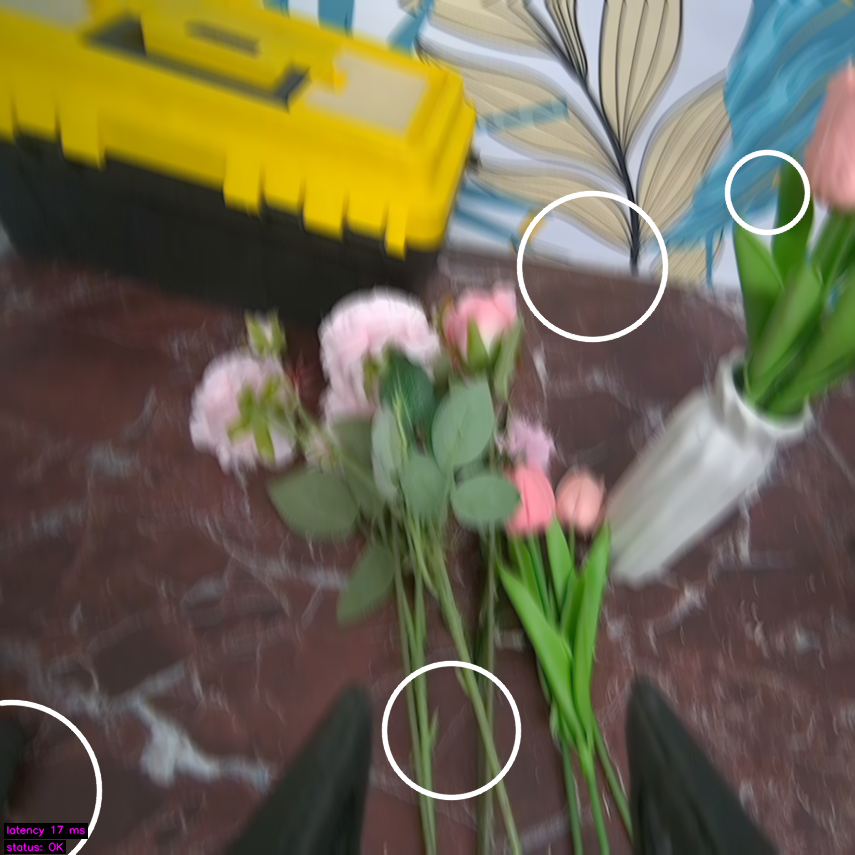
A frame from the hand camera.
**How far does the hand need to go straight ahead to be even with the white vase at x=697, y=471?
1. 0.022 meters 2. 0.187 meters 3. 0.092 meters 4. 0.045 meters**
2

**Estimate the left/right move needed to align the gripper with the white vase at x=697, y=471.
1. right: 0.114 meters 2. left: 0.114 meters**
1

